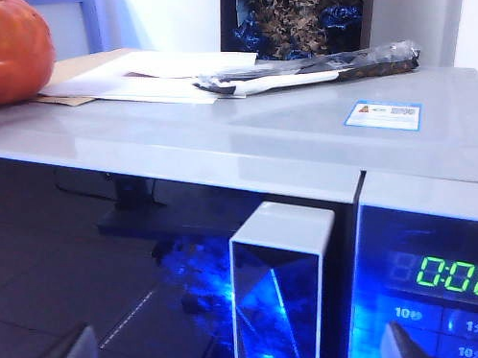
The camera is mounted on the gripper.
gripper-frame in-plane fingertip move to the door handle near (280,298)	Right by 0.8 cm, down by 5.3 cm.
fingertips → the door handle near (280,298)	7.5 cm.
